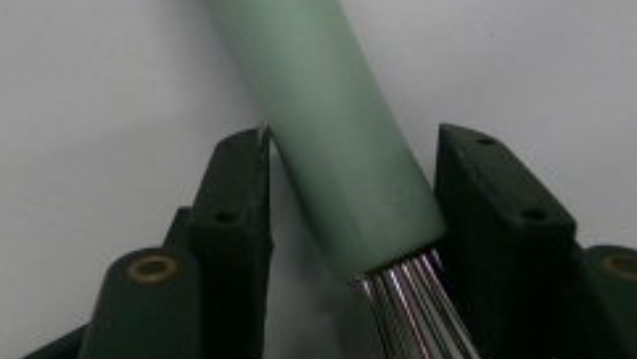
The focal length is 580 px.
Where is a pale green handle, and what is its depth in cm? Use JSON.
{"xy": [360, 186], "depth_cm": 8.6}
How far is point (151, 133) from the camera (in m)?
0.12
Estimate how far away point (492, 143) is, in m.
0.09
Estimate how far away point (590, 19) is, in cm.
13.2
